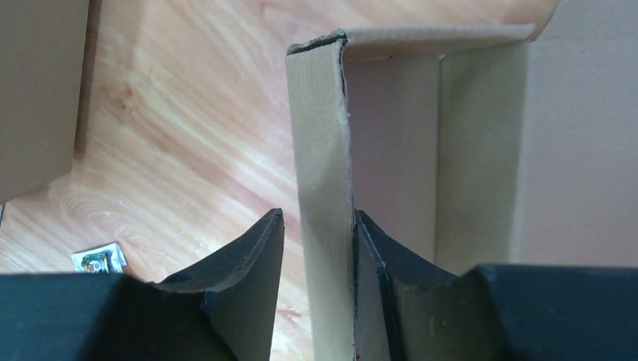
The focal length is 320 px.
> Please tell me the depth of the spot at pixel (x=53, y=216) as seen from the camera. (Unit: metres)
0.263 metres.
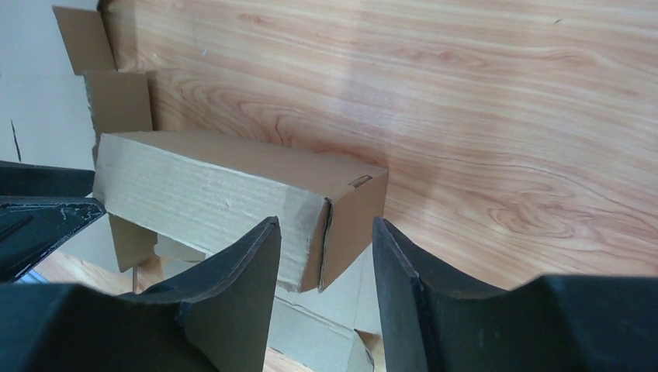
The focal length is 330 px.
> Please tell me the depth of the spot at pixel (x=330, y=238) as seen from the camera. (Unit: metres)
0.161 metres.
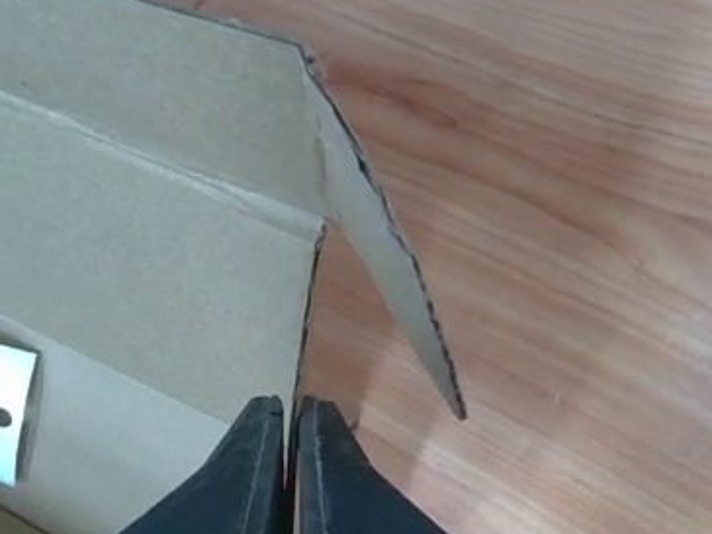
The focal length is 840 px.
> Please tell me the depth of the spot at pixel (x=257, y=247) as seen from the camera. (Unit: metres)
0.150 metres.
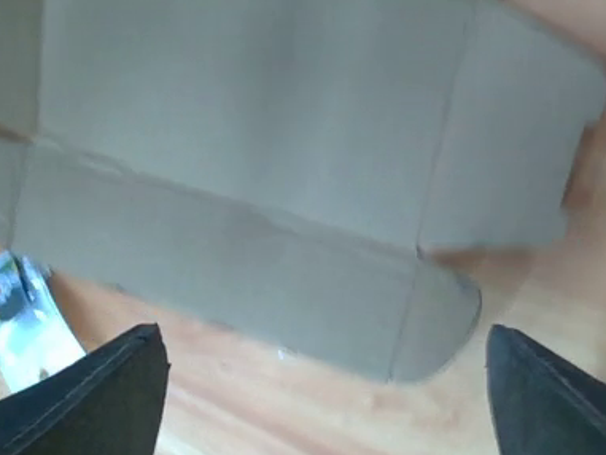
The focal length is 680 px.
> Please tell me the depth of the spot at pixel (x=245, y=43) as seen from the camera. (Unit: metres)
0.253 metres.
